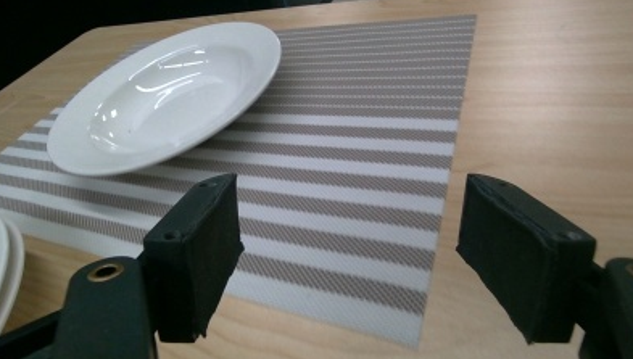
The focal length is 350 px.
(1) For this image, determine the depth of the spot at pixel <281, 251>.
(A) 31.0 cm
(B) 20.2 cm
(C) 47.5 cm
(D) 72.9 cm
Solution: B
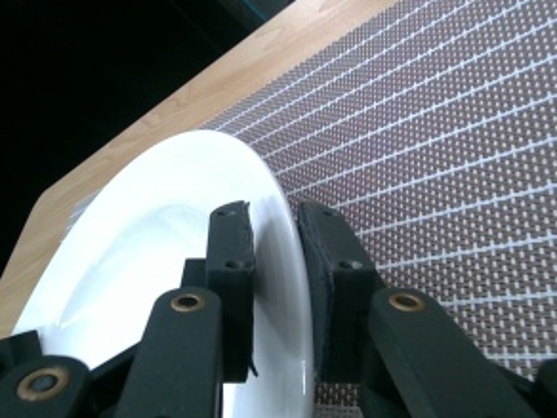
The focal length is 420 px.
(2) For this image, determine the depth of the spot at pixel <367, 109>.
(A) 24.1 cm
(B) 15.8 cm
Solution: B
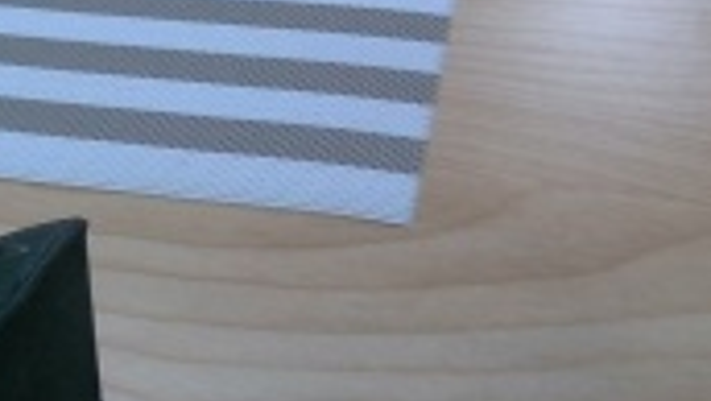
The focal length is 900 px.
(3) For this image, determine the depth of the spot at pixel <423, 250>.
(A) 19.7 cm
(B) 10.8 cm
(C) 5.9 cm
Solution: A
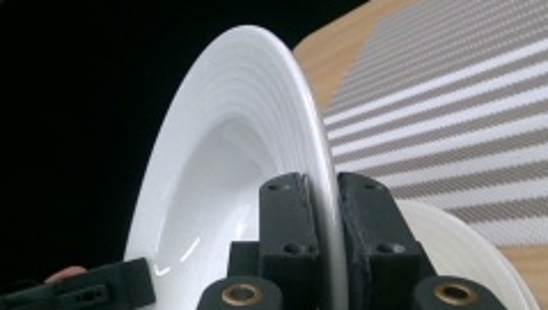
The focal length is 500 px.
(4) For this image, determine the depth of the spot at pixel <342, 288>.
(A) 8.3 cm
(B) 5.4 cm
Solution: A
